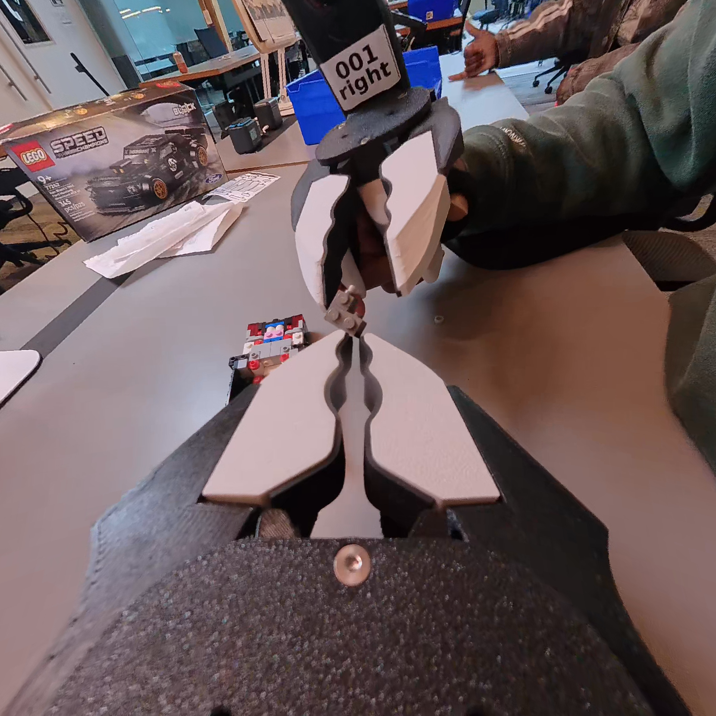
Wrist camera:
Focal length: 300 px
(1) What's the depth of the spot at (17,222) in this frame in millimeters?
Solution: Roughly 3048 mm
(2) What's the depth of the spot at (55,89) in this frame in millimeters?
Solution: Roughly 3821 mm
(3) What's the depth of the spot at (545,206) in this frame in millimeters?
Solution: Roughly 275 mm
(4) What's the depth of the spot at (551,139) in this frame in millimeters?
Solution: Roughly 249 mm
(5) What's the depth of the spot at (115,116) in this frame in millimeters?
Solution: Roughly 430 mm
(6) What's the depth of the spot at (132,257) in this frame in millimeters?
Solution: Roughly 379 mm
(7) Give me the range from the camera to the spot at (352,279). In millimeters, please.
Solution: Roughly 179 mm
